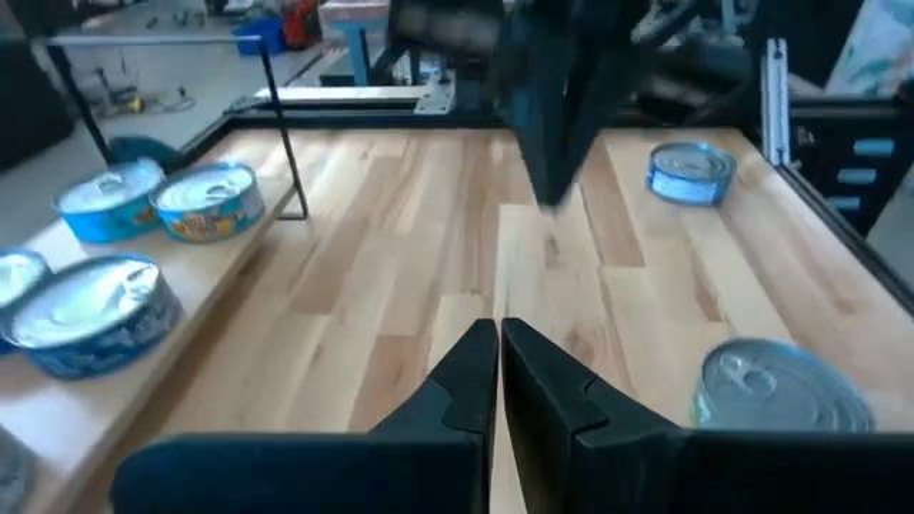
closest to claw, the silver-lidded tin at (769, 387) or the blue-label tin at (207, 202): The silver-lidded tin.
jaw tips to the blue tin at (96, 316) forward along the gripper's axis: 6.0 inches.
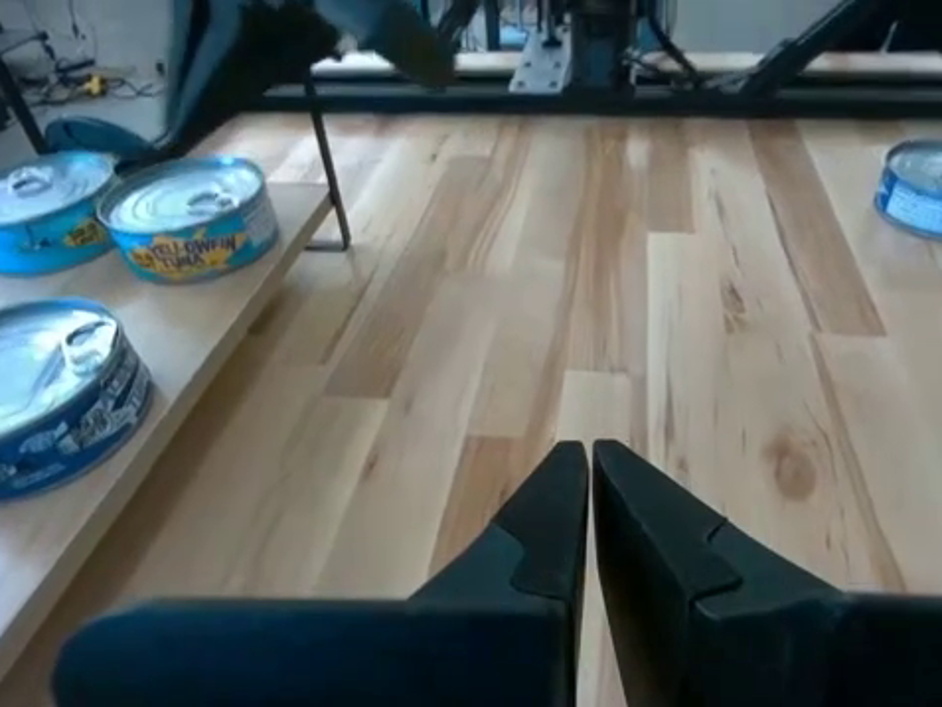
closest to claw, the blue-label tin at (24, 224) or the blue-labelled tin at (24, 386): The blue-labelled tin.
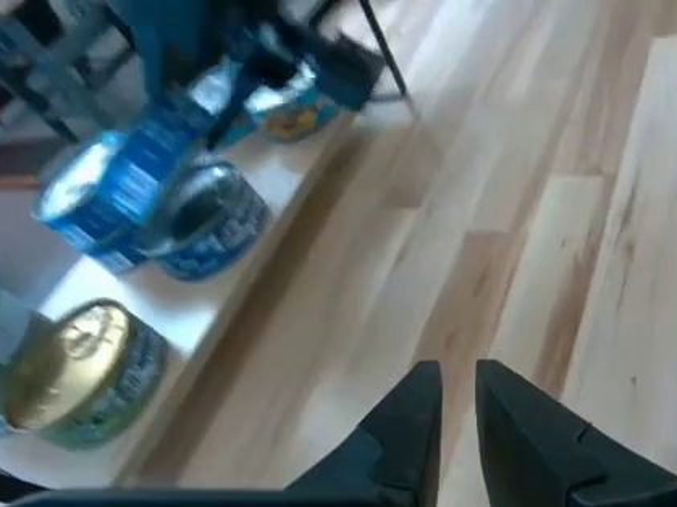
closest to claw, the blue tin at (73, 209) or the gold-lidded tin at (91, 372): The gold-lidded tin.
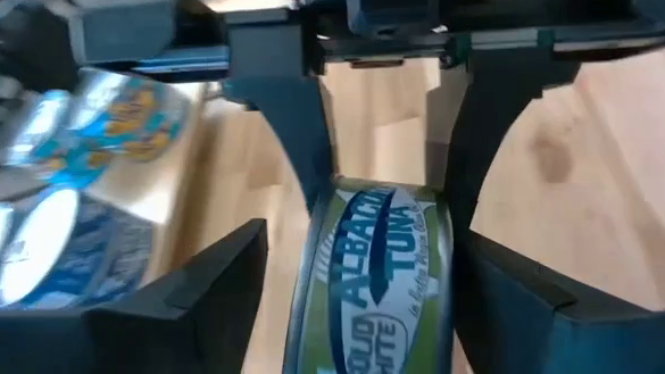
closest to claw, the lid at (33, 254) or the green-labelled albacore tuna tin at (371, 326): The green-labelled albacore tuna tin.
